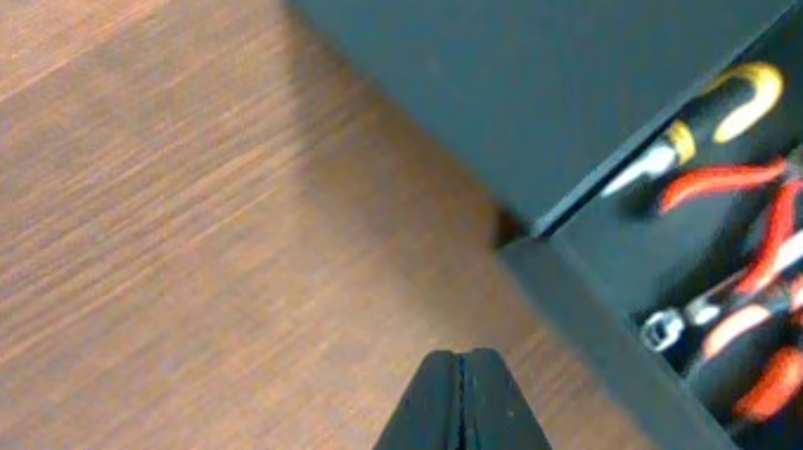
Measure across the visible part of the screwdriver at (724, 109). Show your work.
True size ~ 8.9 cm
Opposite edges: (644, 178), (774, 67)
Apparent size = sqrt((774 - 644)**2 + (178 - 67)**2) = 171 px
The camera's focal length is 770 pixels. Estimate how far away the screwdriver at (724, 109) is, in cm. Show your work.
Distance = focal length * true size / apparent size = 770 * 8.9 / 171 = 40.1 cm
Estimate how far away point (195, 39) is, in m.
0.373
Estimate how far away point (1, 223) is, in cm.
33.7
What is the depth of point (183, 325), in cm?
34.1
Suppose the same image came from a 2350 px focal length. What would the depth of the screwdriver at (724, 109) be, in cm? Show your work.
Distance = focal length * true size / apparent size = 2350 * 8.9 / 171 = 122.3 cm
